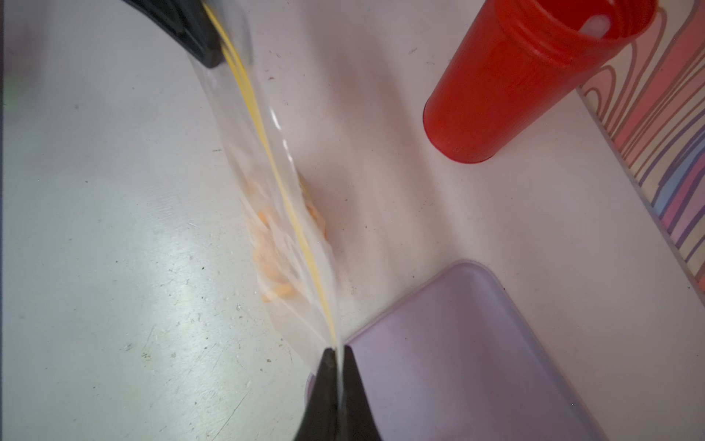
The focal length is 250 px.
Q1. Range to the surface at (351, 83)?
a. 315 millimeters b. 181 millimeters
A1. a

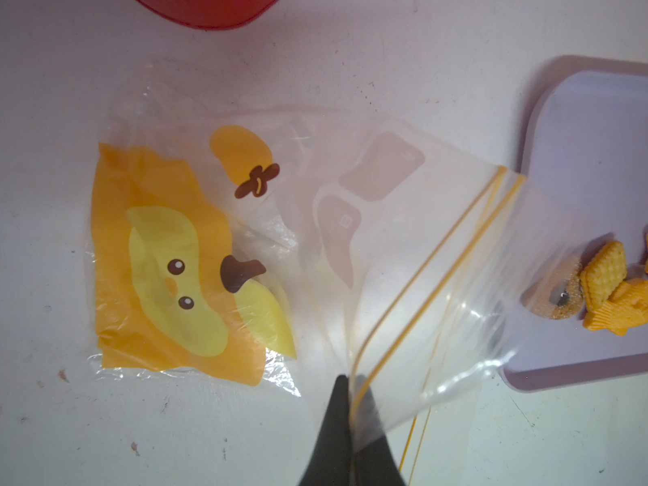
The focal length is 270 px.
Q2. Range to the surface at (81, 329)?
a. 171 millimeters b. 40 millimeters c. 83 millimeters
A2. a

